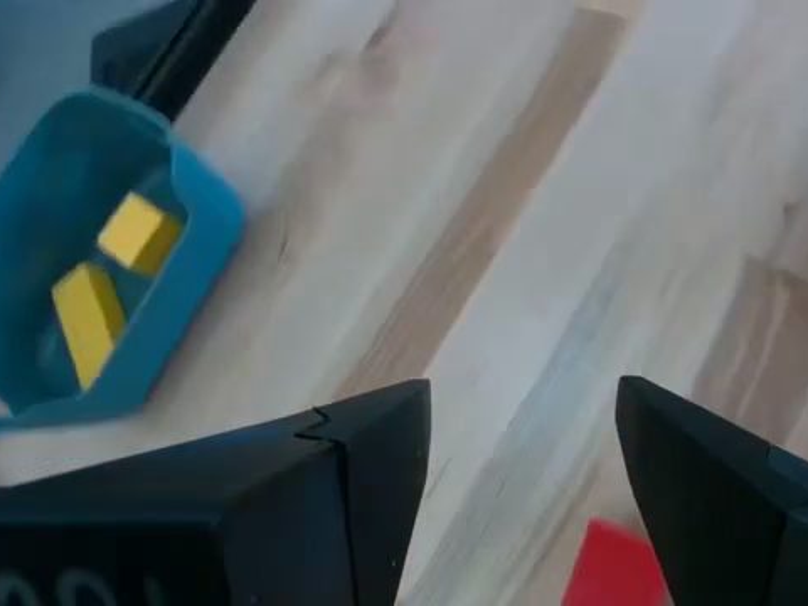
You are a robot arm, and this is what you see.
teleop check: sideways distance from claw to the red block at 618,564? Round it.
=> right 4 centimetres
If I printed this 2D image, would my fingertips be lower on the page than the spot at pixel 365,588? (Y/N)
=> N
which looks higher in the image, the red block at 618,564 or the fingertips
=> the fingertips
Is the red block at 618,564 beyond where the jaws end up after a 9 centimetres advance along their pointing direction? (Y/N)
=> N
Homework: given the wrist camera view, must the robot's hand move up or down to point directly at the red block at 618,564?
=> down
